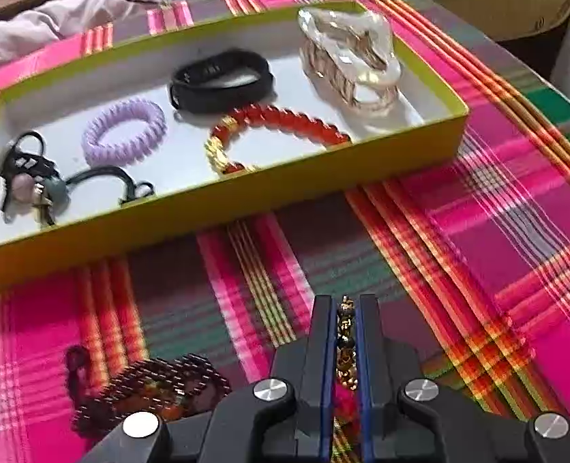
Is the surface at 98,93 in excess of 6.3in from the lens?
Yes.
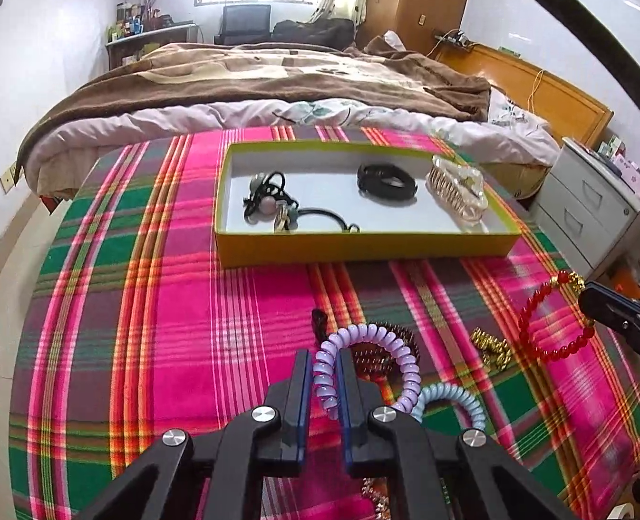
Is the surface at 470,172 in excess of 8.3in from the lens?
Yes.
